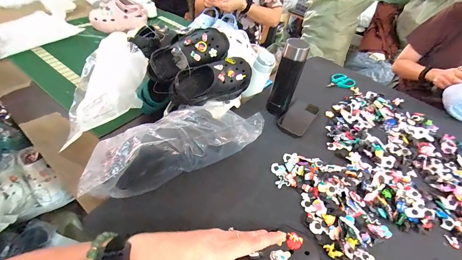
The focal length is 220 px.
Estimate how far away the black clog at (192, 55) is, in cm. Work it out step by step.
Edges: (146, 71), (227, 37)
Real span across the line of sight ≈ 25.8 cm
Apparent span = √((227 - 146)² + (71 - 37)²) = 88 px
Distance from the camera = focal length · real span / apparent span = 220 · 25.8 / 88 = 64.5 cm
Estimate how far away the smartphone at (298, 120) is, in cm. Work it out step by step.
Edges: (308, 103), (287, 133)
Real span across the line of sight ≈ 11.3 cm
Apparent span = √((308 - 287)² + (133 - 103)²) = 37 px
Distance from the camera = focal length · real span / apparent span = 220 · 11.3 / 37 = 67.2 cm
